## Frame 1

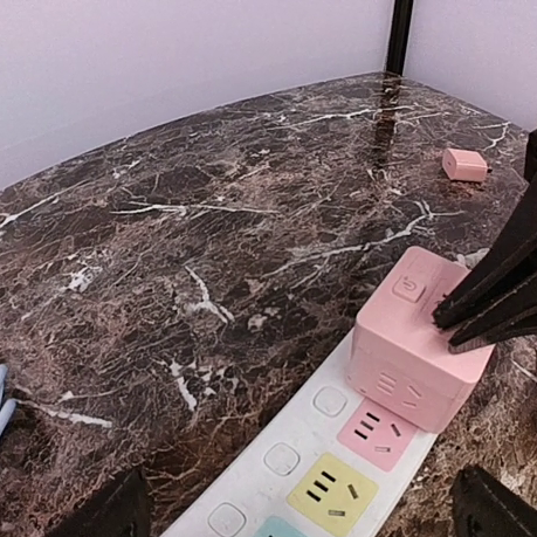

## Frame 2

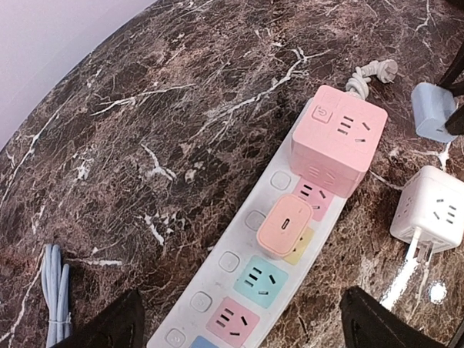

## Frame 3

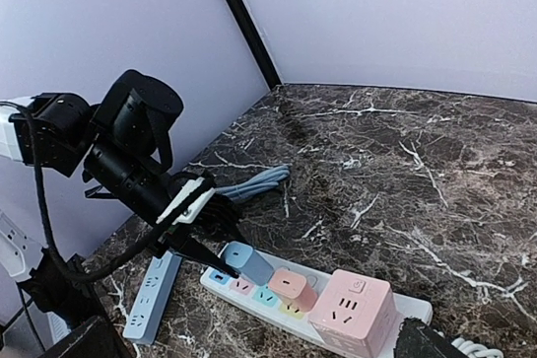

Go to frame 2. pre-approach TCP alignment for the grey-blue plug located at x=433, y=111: 15.8 centimeters right / 5.7 centimeters up
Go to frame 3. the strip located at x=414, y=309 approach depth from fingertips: 14.4 centimeters
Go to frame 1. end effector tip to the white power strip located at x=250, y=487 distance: 9.7 centimeters
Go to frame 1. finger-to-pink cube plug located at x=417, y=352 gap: 8.8 centimeters
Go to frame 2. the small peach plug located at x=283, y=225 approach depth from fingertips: 7.9 centimeters
